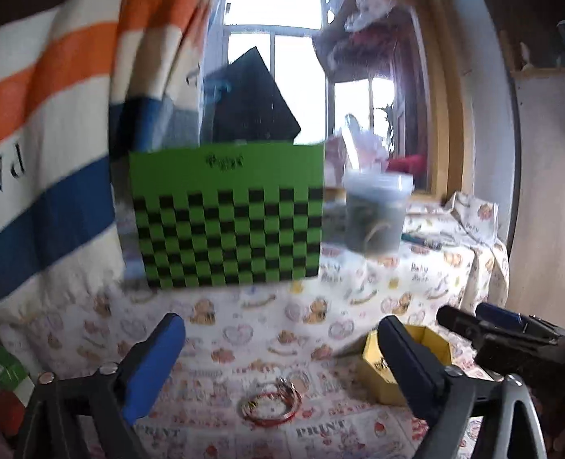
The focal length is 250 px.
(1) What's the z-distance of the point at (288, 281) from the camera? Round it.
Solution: About 27 cm
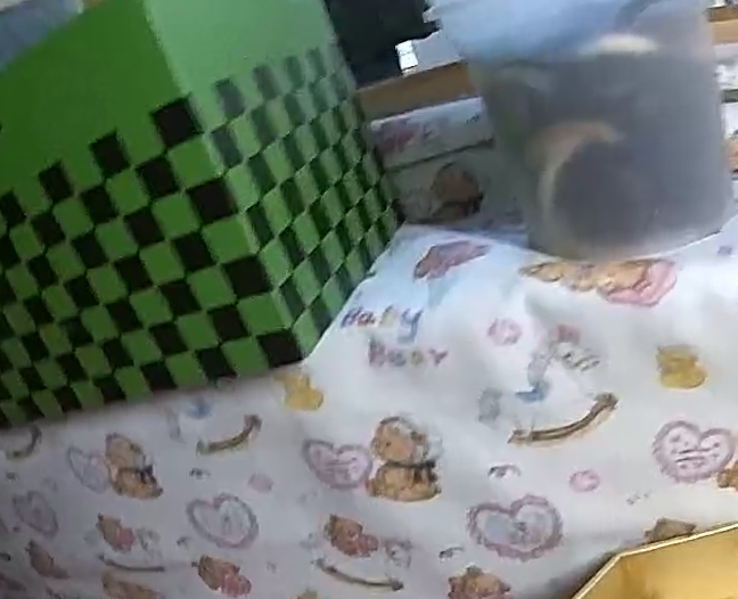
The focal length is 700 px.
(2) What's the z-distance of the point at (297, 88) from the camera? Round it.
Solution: About 26 cm
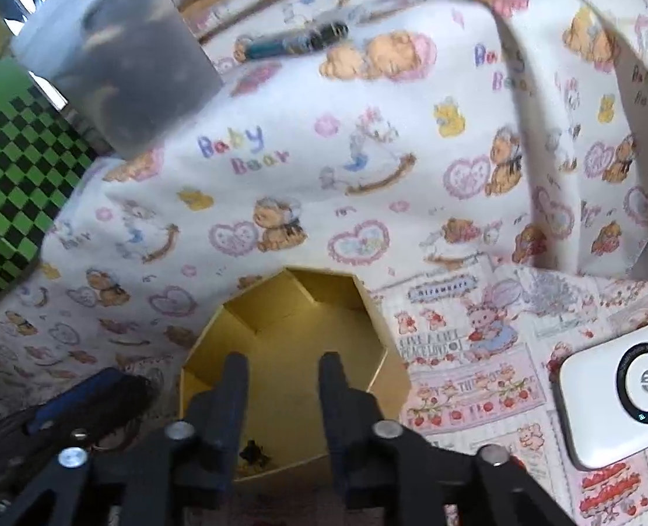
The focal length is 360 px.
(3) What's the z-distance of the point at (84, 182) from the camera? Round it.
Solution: About 20 cm
